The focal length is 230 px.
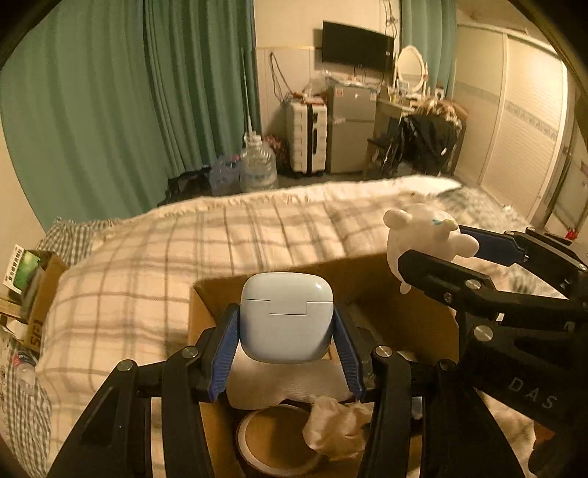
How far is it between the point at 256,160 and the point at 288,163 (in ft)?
1.647

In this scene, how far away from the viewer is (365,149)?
1.763m

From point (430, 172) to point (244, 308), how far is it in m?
1.442

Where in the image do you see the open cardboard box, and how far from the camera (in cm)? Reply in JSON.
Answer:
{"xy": [368, 272], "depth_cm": 21.6}

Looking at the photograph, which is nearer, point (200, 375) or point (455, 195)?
point (200, 375)

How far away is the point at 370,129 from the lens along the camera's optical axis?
1.639 meters

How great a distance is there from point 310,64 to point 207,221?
1.966m

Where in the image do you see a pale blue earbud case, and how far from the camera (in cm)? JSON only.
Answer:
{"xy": [286, 318], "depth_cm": 10.5}

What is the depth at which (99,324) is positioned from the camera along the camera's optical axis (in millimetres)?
183

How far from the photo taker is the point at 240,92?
162.8 centimetres

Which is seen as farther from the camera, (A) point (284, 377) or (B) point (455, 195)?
(B) point (455, 195)

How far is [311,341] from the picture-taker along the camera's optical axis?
103 millimetres

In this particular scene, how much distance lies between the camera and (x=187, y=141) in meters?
1.812

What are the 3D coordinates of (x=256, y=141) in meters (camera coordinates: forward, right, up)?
(1.431, -0.202, 0.763)

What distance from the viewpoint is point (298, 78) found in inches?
61.39

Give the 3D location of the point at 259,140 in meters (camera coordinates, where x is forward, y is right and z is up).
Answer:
(1.433, -0.185, 0.776)

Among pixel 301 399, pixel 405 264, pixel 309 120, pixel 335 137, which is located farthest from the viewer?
pixel 335 137

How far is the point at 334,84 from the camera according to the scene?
1.374 m

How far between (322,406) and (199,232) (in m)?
0.290
